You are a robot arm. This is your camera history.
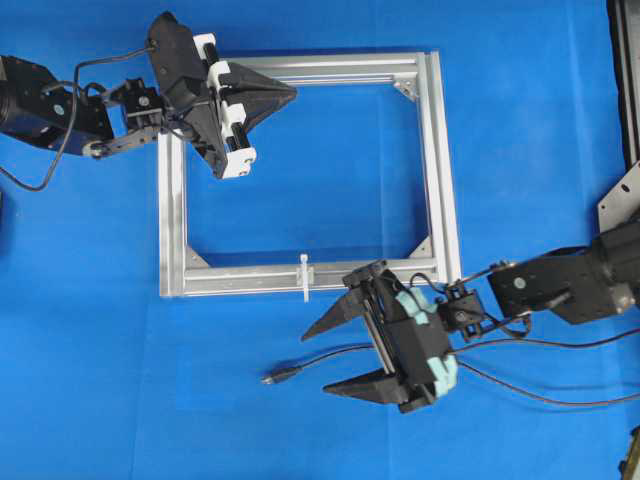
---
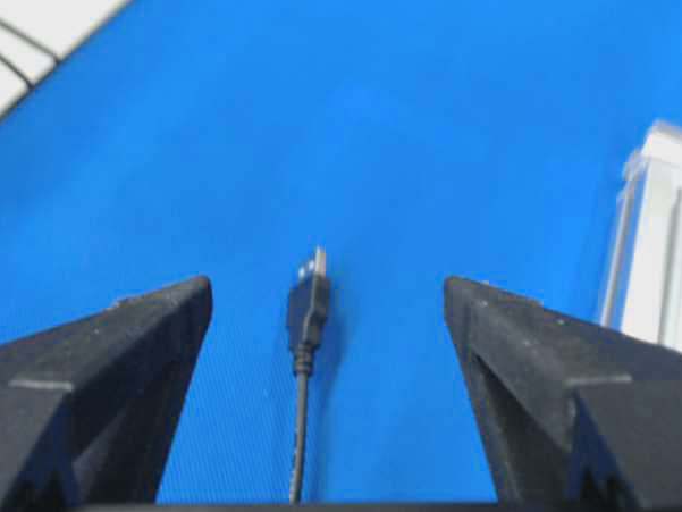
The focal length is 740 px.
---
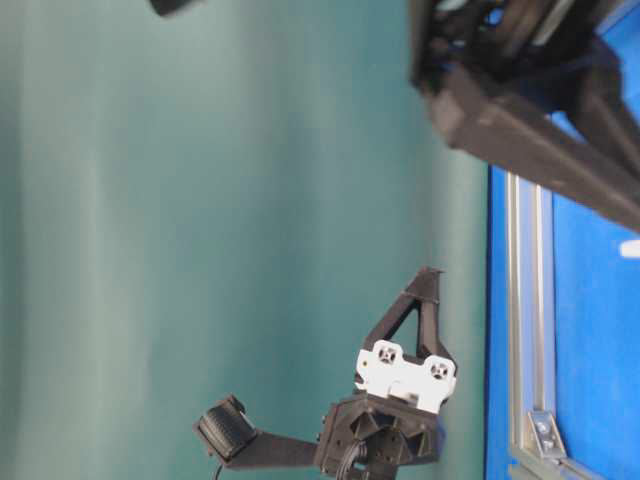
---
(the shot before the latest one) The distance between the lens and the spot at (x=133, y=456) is 11.5 centimetres.
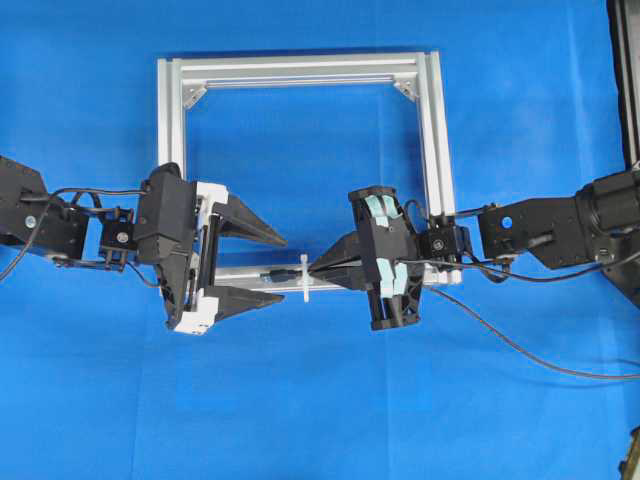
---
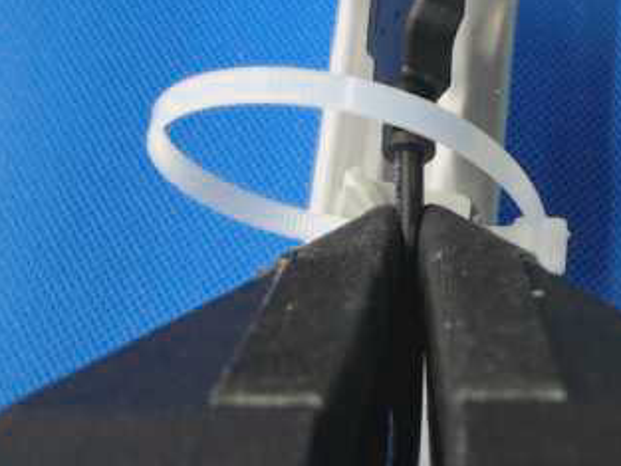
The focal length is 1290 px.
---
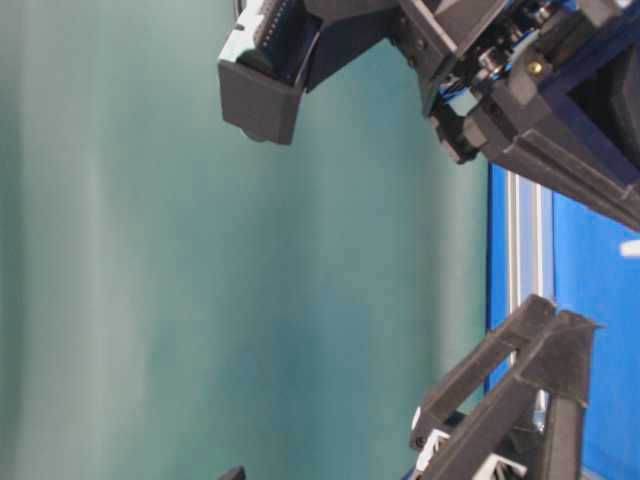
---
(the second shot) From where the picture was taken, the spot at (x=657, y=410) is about 7.7 centimetres away.
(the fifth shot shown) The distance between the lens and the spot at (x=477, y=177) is 19.7 centimetres.
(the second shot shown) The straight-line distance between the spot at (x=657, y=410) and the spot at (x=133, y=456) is 7.7 centimetres.
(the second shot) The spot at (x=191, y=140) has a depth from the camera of 29.5 centimetres.
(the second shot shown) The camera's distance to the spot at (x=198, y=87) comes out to 31.2 centimetres.
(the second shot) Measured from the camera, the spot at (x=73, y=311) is 24.1 centimetres away.
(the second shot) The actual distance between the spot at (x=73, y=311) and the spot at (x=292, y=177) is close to 9.8 centimetres.
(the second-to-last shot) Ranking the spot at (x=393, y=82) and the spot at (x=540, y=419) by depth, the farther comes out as the spot at (x=393, y=82).
